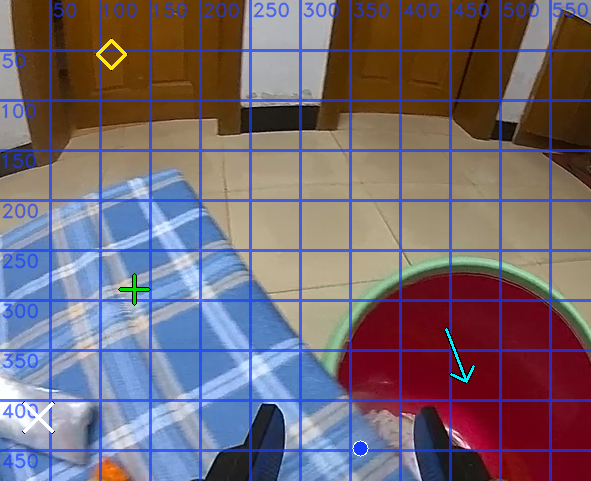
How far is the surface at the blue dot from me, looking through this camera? About 17.6 cm
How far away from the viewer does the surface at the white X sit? About 15.4 cm
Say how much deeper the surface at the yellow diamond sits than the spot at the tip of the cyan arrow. About 121.6 cm
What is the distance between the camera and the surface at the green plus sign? About 25.7 cm
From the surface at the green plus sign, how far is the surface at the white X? About 11.6 cm
